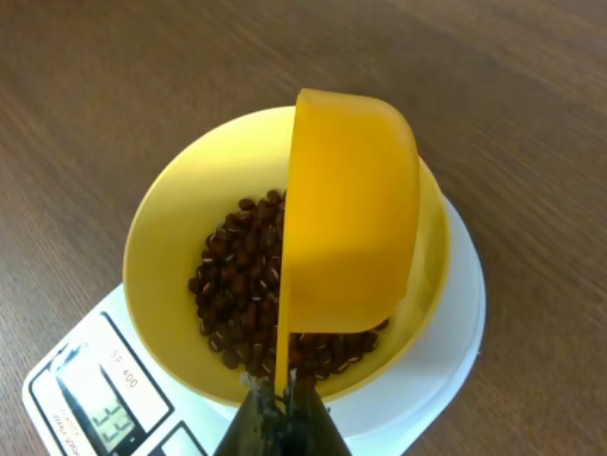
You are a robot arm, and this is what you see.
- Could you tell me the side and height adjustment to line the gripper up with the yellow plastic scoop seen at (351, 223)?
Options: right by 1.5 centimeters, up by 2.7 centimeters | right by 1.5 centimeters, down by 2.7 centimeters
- right by 1.5 centimeters, up by 2.7 centimeters
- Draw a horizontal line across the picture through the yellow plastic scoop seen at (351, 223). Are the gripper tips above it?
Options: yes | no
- no
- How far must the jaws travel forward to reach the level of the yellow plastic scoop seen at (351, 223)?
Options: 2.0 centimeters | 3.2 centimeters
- 3.2 centimeters
